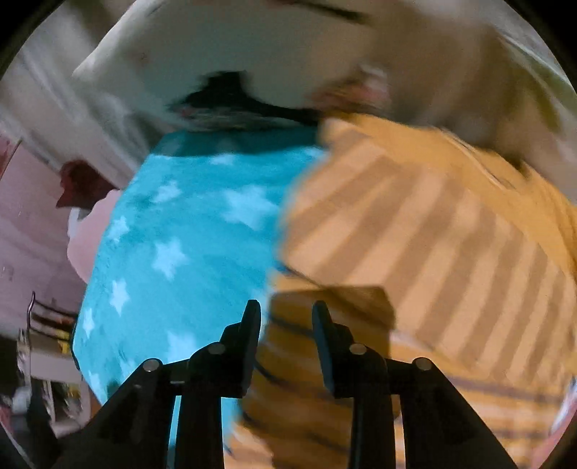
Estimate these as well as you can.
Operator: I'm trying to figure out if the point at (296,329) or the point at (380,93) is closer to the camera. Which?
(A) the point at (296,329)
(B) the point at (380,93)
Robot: A
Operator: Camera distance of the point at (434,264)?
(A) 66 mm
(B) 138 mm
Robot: B
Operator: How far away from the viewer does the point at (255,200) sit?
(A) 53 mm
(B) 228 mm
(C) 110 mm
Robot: B
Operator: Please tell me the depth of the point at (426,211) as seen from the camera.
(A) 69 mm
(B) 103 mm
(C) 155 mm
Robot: C
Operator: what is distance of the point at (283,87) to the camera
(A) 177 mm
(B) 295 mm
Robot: A
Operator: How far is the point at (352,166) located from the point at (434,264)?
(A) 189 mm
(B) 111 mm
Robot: B
